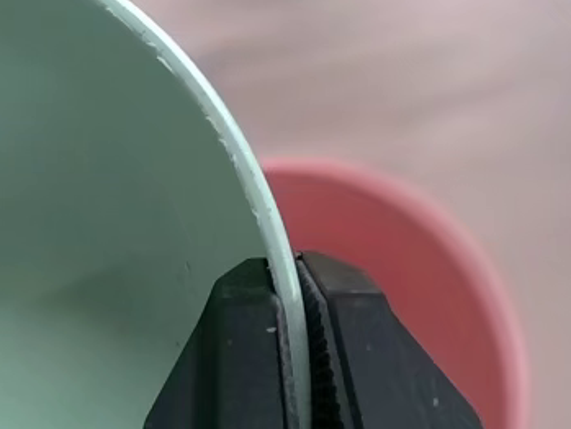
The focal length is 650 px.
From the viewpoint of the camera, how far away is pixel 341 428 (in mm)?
63

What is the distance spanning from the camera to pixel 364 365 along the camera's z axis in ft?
0.219

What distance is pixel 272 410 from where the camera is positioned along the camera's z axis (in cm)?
6.4

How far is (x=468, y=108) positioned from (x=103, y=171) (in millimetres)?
182

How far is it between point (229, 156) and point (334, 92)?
0.679 feet

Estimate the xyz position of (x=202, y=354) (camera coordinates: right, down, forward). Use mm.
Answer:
(-9, 15, 71)

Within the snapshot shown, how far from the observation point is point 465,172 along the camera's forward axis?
0.793ft

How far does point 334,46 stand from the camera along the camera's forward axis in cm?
29.1

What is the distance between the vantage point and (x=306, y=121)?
0.273 m

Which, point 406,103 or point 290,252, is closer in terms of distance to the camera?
point 290,252

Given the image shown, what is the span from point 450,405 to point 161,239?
5.8 centimetres

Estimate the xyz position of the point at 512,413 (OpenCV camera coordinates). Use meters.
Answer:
(0.049, 0.043, 0.143)

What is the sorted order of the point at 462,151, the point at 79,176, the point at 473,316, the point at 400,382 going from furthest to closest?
the point at 462,151, the point at 473,316, the point at 79,176, the point at 400,382

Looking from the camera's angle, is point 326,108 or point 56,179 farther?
point 326,108

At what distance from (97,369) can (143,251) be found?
0.088 ft

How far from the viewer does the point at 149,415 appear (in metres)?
0.066

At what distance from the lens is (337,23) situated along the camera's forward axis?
0.297 m
